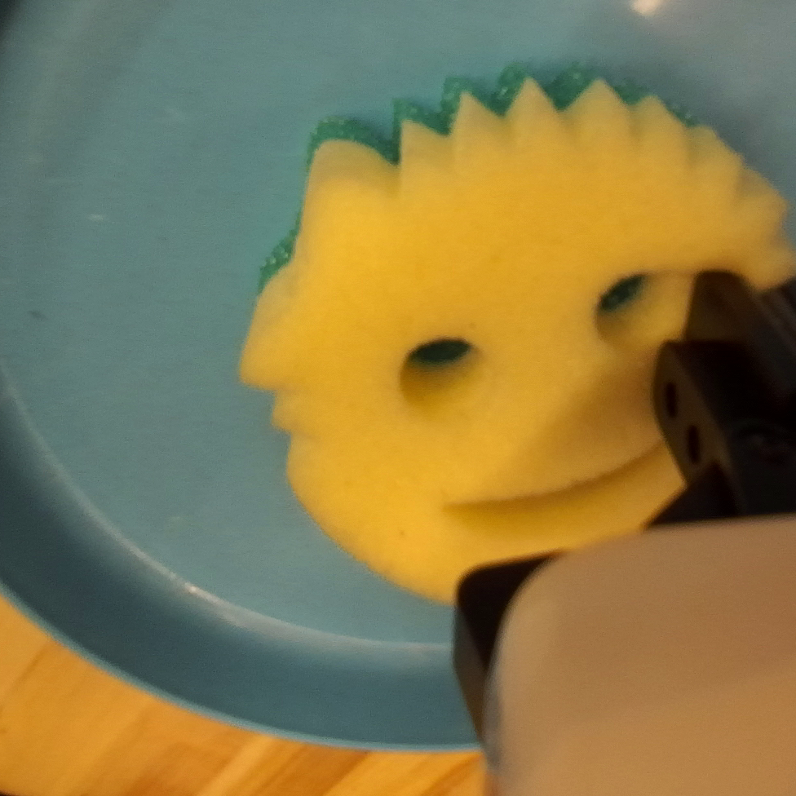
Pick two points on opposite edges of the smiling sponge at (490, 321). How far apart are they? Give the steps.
Real size ≈ 10.0 cm
Opposite edges: (359, 560), (618, 90)
Apparent size = √((618 - 359)² + (560 - 90)²) = 537 px
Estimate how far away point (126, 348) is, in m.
0.18
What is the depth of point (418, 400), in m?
0.16
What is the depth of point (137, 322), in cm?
18.2
